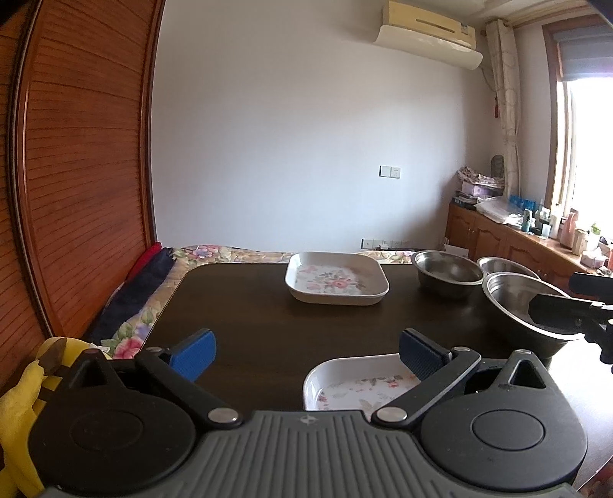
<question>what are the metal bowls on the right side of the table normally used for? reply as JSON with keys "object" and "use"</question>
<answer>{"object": "metal bowl", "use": "holding or mixing food"}</answer>
<question>From the camera, how far is the wooden cabinet @ 498,238 in m? Answer in a sentence.</question>
<answer>The camera is 1.53 meters from the wooden cabinet @ 498,238.</answer>
<question>For this image, determine the depth of the dark table @ 248,306. (Unit: m) Answer in a sentence.</question>
<answer>I'd say 0.36 meters.</answer>
<question>Need depth of point 200,148 from the camera. (Unit: m) Tell me briefly.</question>
<answer>Depth: 1.80 meters.</answer>
<question>Compared with point 356,235, is the floral cover @ 213,254 farther from the camera? Reply YES or NO.</question>
<answer>NO.</answer>
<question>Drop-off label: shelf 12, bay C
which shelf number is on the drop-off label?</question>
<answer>The label says shelf 12.</answer>
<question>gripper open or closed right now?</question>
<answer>The gripper is open.</answer>
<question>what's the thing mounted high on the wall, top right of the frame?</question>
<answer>An air conditioner</answer>
